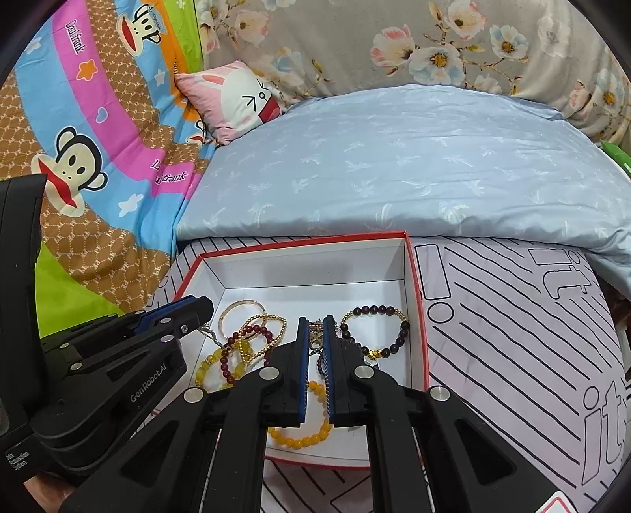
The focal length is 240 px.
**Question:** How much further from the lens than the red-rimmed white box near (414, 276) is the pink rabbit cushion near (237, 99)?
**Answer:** about 0.506 meters

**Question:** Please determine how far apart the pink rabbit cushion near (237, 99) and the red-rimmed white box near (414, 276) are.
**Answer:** about 0.854 meters

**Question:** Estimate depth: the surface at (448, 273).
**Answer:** about 0.234 meters

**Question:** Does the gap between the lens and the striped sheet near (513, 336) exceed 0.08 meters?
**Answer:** yep

